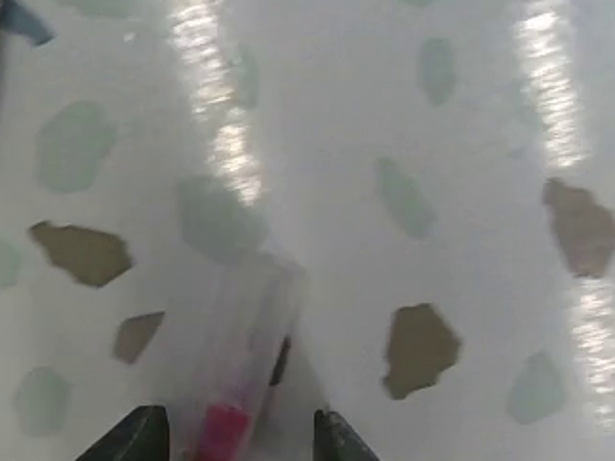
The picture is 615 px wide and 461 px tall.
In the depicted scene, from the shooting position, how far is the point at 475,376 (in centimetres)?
14.7

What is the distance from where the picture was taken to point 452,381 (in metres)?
0.15

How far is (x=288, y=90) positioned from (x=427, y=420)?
7.0cm

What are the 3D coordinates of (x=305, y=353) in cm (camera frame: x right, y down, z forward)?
(0.0, 2.5, 14.7)

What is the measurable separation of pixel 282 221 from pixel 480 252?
0.126 ft

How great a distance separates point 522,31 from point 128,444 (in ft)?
0.33

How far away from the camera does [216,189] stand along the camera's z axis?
5.63 inches

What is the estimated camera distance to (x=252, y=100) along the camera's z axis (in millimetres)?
141

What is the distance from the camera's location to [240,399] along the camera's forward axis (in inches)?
5.84

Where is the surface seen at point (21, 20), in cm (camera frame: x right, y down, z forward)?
(-5.3, -3.9, 13.9)

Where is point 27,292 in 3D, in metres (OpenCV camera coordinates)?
(-0.056, 0.012, 0.146)

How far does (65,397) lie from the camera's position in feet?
0.49

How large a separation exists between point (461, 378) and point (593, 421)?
0.093 ft

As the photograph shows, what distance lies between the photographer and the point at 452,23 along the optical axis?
0.455ft

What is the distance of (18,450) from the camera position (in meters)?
0.15

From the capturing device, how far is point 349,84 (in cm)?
14.0

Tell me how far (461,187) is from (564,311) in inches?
1.25
